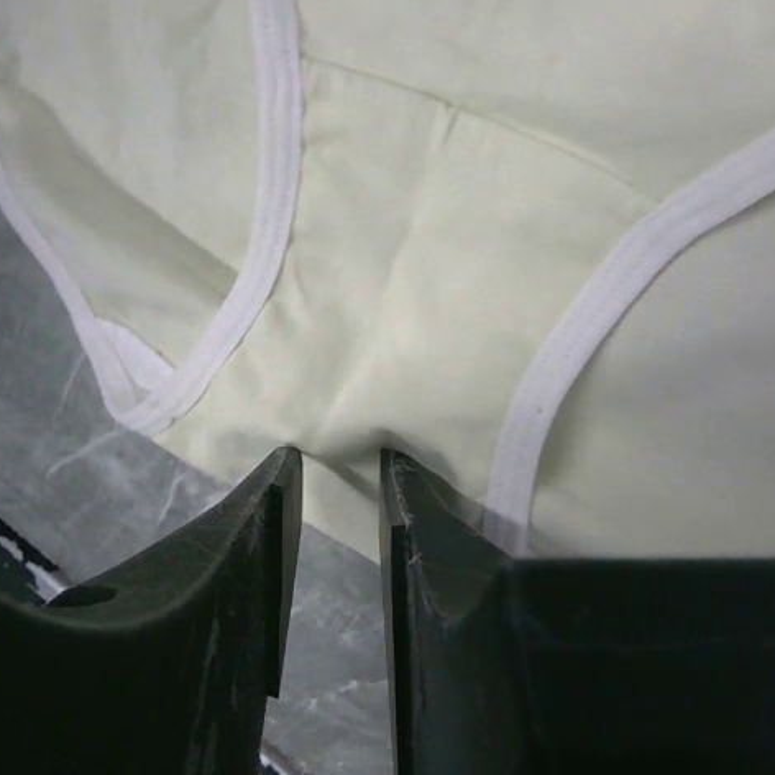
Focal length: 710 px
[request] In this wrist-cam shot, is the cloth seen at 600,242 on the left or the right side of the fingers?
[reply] Right.
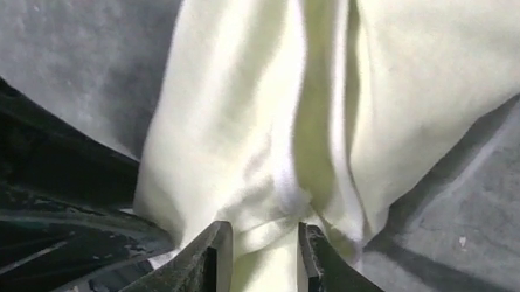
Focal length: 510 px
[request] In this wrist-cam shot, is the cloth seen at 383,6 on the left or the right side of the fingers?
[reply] Right.
